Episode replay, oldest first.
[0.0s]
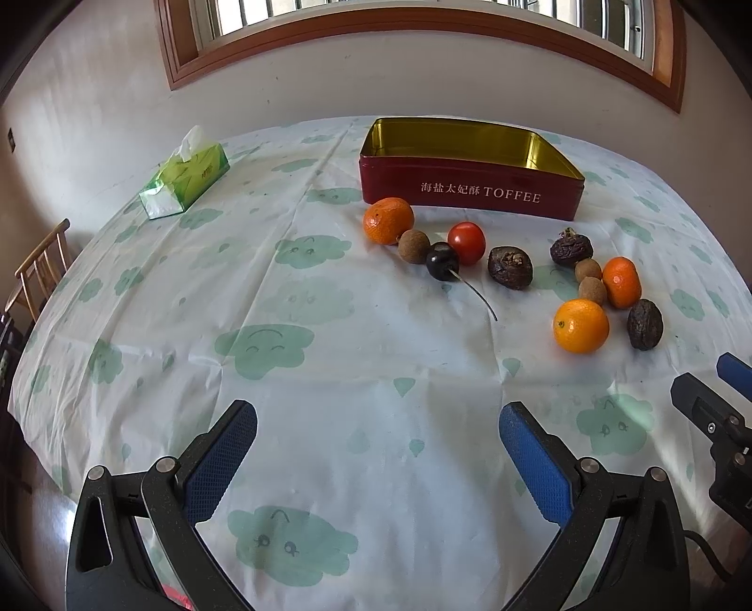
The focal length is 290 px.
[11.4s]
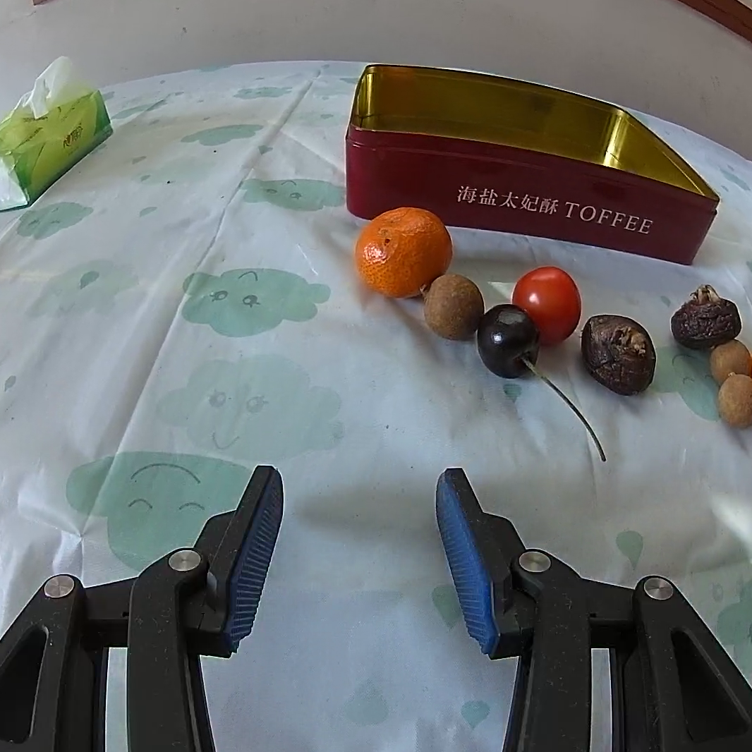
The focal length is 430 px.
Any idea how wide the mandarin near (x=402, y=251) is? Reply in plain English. Just about 4.2 centimetres.
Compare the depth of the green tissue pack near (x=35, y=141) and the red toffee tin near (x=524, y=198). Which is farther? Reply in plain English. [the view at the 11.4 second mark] My answer is the green tissue pack.
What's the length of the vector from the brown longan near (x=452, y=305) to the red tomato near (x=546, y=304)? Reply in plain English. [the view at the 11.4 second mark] My estimate is 3.8 centimetres.
